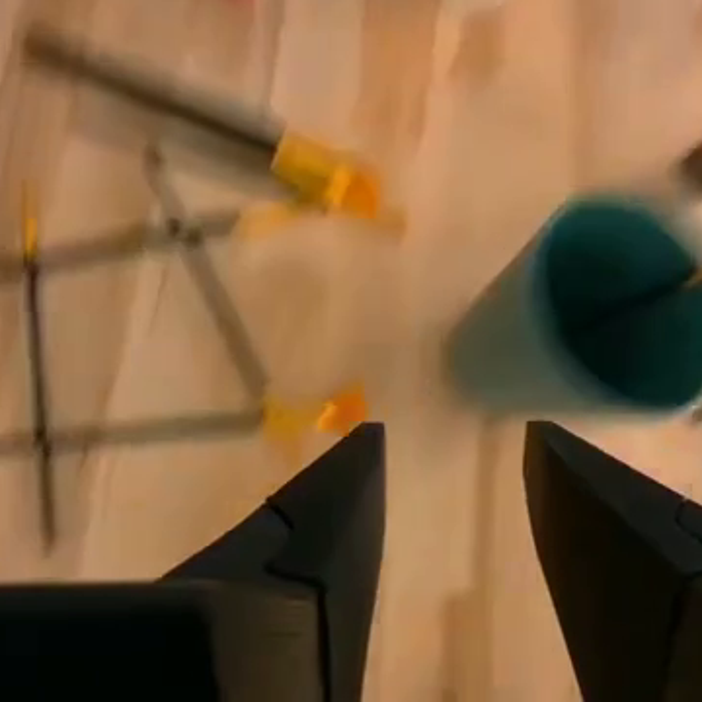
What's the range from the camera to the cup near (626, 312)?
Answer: Approx. 26.8 cm
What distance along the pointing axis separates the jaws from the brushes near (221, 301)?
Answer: Approx. 19.7 cm
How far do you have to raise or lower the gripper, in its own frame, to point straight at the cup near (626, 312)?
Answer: 2.5 cm down
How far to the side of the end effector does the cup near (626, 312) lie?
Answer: 8.1 cm right
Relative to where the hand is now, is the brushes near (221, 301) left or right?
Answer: Left
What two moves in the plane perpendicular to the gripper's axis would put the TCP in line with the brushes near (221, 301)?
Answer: 10.0 cm left, 3.0 cm down
